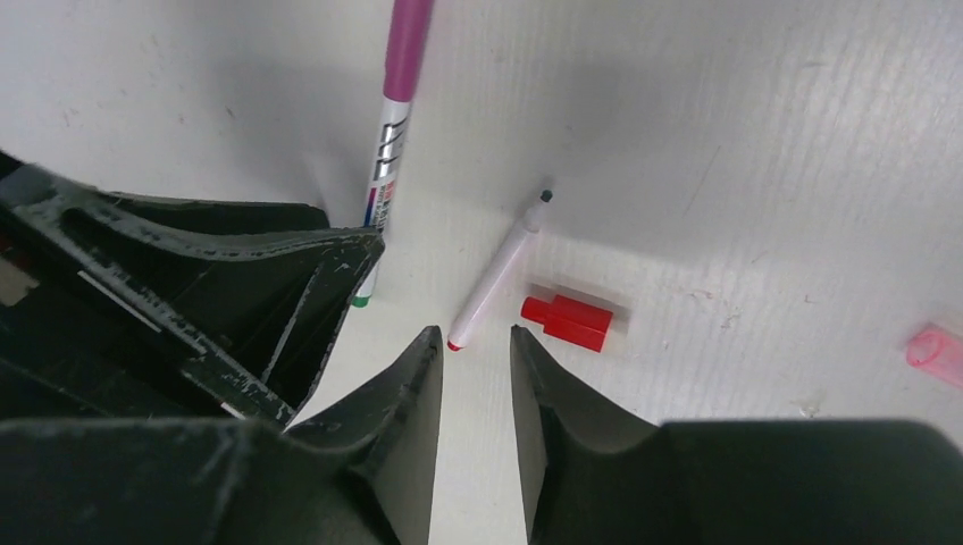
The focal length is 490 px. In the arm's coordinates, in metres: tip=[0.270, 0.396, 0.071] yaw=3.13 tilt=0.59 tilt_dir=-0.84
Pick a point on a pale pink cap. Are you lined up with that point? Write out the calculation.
Pale pink cap: at (934, 349)
Spot straight below the gripper: (534, 268)
Gap right in the image ≈ 0.127 m
Gap up in the image ≈ -0.003 m
Image right, in the arm's axes = (cos(yaw), sin(yaw)) = (cos(3.13), sin(3.13)) = (-1.000, 0.012)
Image up, in the arm's axes = (-sin(yaw), cos(yaw)) = (-0.012, -1.000)
Move = gap right × image right + gap up × image up = 0.127 × (-1.000, 0.012) + (-0.003) × (-0.012, -1.000) = (-0.127, 0.005) m
Target = tip + move = (0.270, 0.396) + (-0.127, 0.005) = (0.143, 0.401) m
Distance to move = √((-0.127)² + 0.005²) = 0.127 m
Lined up (within 0.02 m)? 0.127 ≥ 0.02, so no
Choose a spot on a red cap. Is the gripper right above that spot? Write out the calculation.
Red cap: at (576, 323)
Spot straight below the gripper: (534, 268)
Gap right in the image ≈ 0.021 m
Gap up in the image ≈ -0.014 m
Image right, in the arm's axes = (cos(yaw), sin(yaw)) = (cos(3.13), sin(3.13)) = (-1.000, 0.012)
Image up, in the arm's axes = (-sin(yaw), cos(yaw)) = (-0.012, -1.000)
Move = gap right × image right + gap up × image up = 0.021 × (-1.000, 0.012) + (-0.014) × (-0.012, -1.000) = (-0.021, 0.014) m
Target = tip + move = (0.270, 0.396) + (-0.021, 0.014) = (0.249, 0.410) m
Distance to move = √((-0.021)² + 0.014²) = 0.025 m
Lined up (within 0.02 m)? 0.025 ≥ 0.02, so no
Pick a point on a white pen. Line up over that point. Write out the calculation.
White pen: at (526, 227)
Spot straight below the gripper: (534, 268)
Gap right in the image ≈ -0.002 m
Gap up in the image ≈ 0.018 m
Image right, in the arm's axes = (cos(yaw), sin(yaw)) = (cos(3.13), sin(3.13)) = (-1.000, 0.012)
Image up, in the arm's axes = (-sin(yaw), cos(yaw)) = (-0.012, -1.000)
Move = gap right × image right + gap up × image up = -0.002 × (-1.000, 0.012) + 0.018 × (-0.012, -1.000) = (0.002, -0.018) m
Target = tip + move = (0.270, 0.396) + (0.002, -0.018) = (0.272, 0.378) m
Distance to move = √(0.002² + (-0.018)²) = 0.018 m
Lined up to begin with (within 0.02 m)? 0.018 < 0.02, so yes
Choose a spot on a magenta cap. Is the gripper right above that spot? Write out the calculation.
Magenta cap: at (405, 68)
Spot straight below the gripper: (534, 268)
Gap right in the image ≈ -0.047 m
Gap up in the image ≈ 0.071 m
Image right, in the arm's axes = (cos(yaw), sin(yaw)) = (cos(3.13), sin(3.13)) = (-1.000, 0.012)
Image up, in the arm's axes = (-sin(yaw), cos(yaw)) = (-0.012, -1.000)
Move = gap right × image right + gap up × image up = -0.047 × (-1.000, 0.012) + 0.071 × (-0.012, -1.000) = (0.046, -0.072) m
Target = tip + move = (0.270, 0.396) + (0.046, -0.072) = (0.316, 0.324) m
Distance to move = √(0.046² + (-0.072)²) = 0.085 m
Lined up (within 0.02 m)? 0.085 ≥ 0.02, so no
